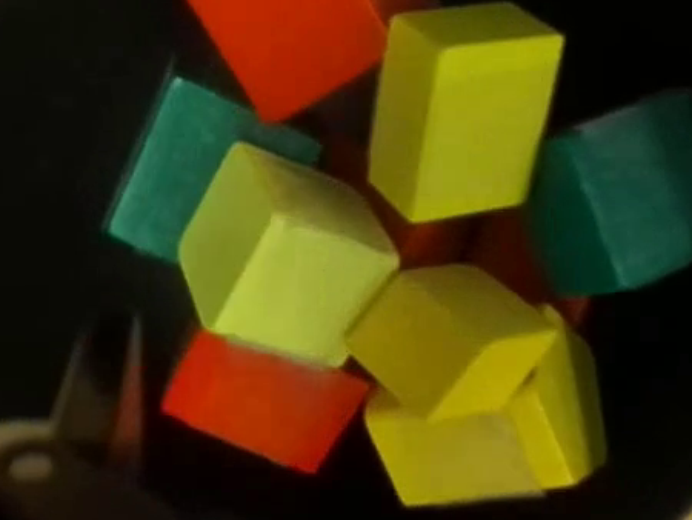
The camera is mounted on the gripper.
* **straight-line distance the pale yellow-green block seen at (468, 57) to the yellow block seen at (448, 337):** 0.053 meters
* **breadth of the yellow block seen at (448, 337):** 0.032 meters
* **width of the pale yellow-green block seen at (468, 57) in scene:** 0.032 meters
